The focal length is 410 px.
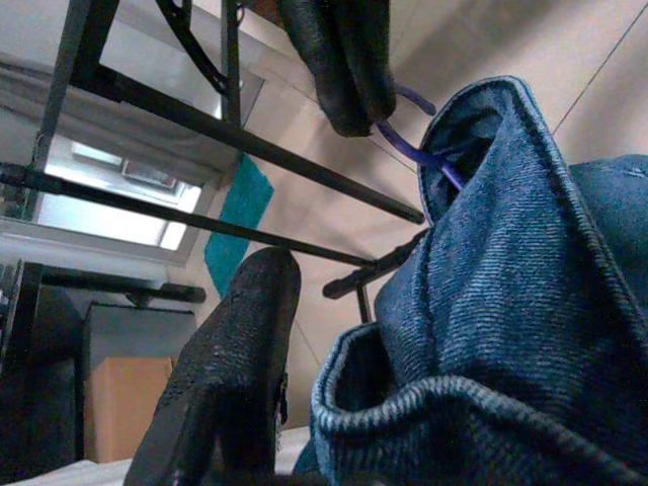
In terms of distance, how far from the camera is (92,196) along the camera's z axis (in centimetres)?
61.3

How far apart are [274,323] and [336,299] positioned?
948 millimetres

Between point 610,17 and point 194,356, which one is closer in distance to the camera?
point 194,356

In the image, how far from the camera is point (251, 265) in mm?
86

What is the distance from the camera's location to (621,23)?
2.219ft

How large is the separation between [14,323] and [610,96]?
1.439 m

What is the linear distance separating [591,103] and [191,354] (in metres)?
0.821

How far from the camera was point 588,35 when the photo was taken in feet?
2.339

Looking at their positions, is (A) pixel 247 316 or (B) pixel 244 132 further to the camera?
(B) pixel 244 132

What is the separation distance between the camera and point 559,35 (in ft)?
2.472

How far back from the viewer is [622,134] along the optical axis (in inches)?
25.40

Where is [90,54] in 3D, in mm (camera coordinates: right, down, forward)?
(-260, -207, 450)

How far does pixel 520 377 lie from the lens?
0.075 meters

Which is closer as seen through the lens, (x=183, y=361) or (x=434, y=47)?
(x=183, y=361)

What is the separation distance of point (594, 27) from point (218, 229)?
0.746 metres

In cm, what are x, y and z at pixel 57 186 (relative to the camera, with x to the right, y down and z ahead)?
(-38.7, -8.0, 58.7)

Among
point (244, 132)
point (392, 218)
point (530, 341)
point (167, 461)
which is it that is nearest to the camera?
point (167, 461)

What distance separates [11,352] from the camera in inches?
40.47

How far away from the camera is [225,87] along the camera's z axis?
670mm

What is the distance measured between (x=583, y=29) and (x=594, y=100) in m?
0.144

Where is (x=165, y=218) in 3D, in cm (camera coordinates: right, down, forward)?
(-26.7, -4.0, 68.0)

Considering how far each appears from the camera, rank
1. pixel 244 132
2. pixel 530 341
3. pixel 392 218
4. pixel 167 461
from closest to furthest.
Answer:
pixel 167 461 < pixel 530 341 < pixel 244 132 < pixel 392 218
